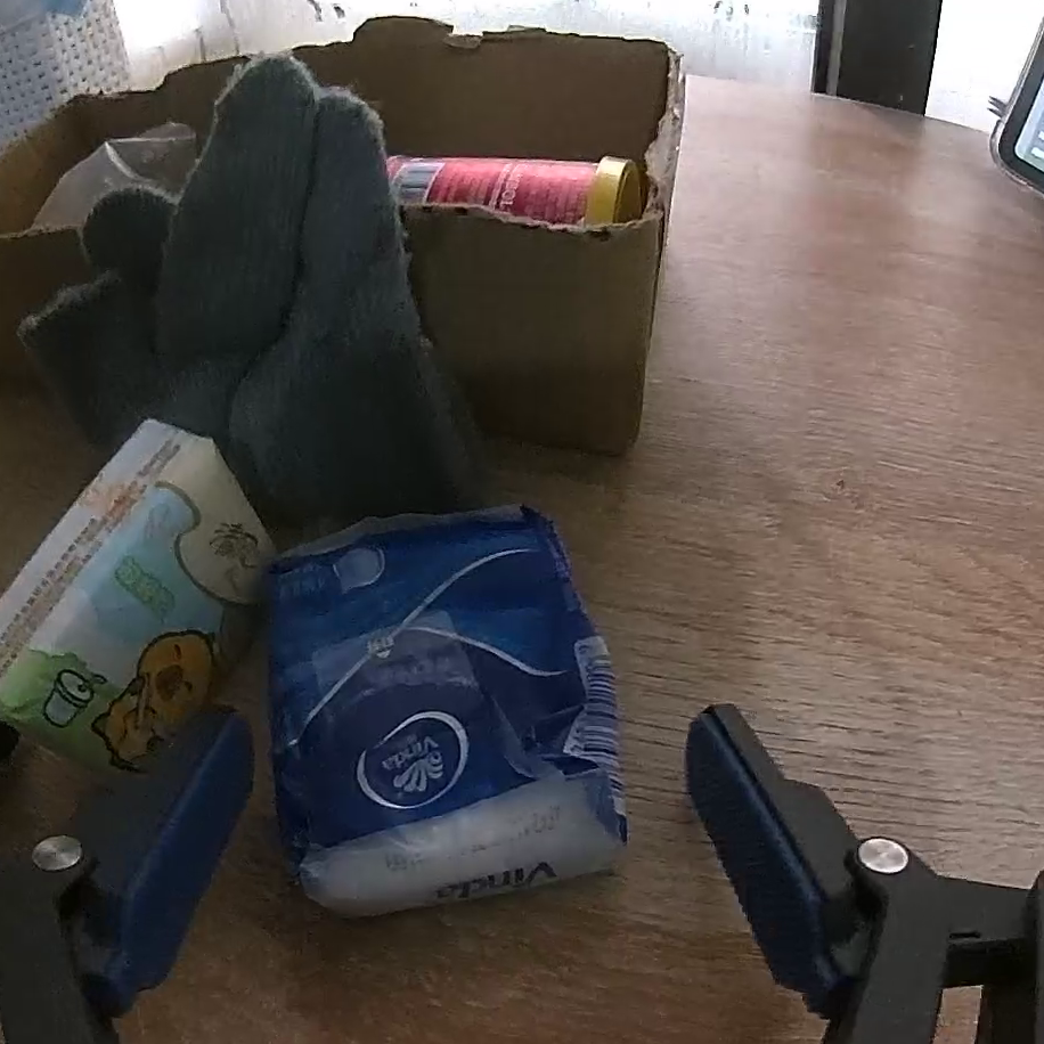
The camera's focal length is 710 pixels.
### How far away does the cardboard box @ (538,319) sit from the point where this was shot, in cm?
13.6 centimeters

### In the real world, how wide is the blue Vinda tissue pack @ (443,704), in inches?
2.3 inches

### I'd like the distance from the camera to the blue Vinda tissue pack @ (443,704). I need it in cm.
11.6 centimeters

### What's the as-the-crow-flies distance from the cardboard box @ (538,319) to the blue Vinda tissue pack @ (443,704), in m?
0.076 meters

